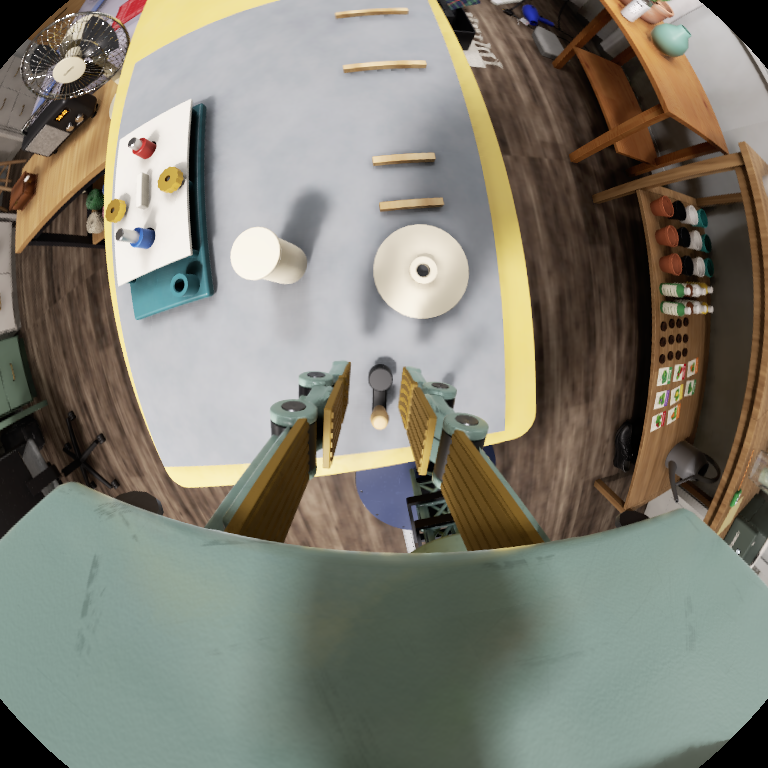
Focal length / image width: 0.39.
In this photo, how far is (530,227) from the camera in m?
0.979

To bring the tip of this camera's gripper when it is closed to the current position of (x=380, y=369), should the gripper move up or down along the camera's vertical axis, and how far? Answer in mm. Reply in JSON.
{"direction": "up", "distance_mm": 21}

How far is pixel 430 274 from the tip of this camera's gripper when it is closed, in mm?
129

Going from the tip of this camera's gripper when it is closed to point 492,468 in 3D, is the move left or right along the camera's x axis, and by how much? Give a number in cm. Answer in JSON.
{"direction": "right", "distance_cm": 4.2}

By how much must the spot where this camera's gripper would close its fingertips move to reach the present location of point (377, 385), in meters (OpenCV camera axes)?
(0.000, -0.006, 0.079)

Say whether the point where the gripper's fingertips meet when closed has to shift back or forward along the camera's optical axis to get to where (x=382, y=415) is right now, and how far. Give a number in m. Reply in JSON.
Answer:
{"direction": "forward", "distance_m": 0.066}

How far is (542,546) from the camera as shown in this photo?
3.1cm

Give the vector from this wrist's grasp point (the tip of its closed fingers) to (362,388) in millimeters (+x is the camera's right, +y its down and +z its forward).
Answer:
(-16, -3, 96)

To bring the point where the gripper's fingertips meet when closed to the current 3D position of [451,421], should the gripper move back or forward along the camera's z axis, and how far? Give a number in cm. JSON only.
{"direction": "back", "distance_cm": 7.3}

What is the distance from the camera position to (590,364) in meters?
1.149

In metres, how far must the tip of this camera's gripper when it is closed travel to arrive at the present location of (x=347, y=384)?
0.020

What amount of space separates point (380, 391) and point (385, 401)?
1.1 cm

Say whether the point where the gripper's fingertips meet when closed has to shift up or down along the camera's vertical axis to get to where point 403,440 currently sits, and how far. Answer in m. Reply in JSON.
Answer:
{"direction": "down", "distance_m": 0.052}

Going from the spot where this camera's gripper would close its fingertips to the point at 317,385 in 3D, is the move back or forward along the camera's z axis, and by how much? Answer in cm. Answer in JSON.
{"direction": "back", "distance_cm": 3.8}

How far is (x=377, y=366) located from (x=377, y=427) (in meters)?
0.057

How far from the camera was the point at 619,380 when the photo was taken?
117.8 centimetres

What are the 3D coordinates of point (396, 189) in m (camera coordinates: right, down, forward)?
(0.012, -0.184, 0.241)

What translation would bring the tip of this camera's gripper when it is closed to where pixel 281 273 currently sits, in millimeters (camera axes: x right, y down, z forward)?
(-73, -92, 10)

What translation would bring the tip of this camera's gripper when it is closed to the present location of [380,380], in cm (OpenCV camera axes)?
(0.2, -1.1, 7.8)
